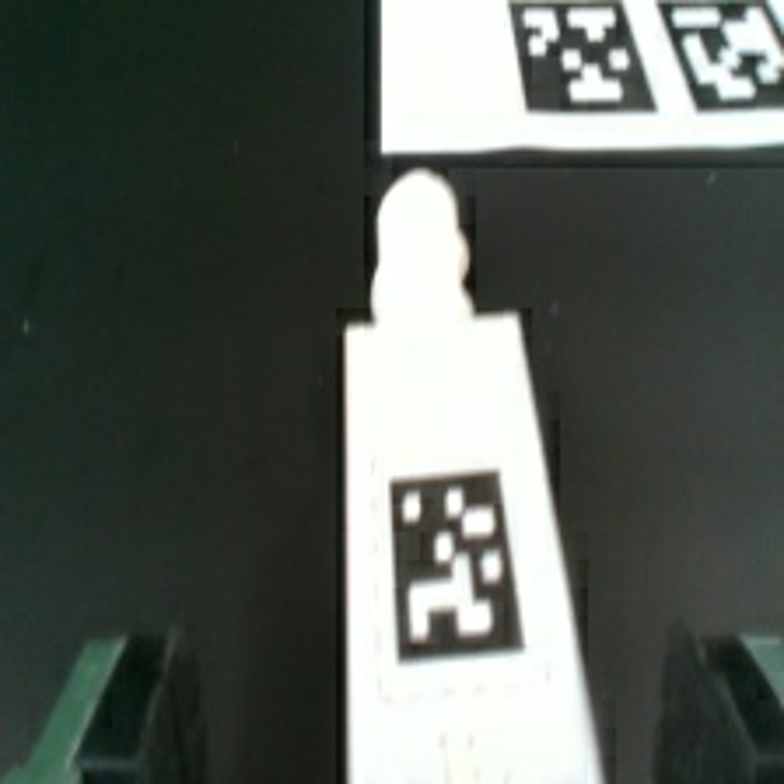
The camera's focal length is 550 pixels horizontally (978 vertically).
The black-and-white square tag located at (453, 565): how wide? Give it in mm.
19 millimetres.

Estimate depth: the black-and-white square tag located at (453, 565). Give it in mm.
90 millimetres.

